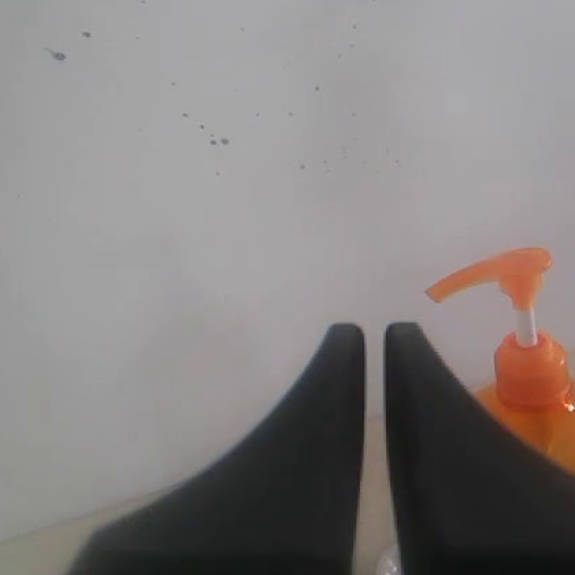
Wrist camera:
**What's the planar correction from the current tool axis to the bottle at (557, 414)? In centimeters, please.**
right 9.0 centimeters, then down 14.3 centimeters

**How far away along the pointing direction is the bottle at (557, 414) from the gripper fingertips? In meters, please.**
0.186 meters

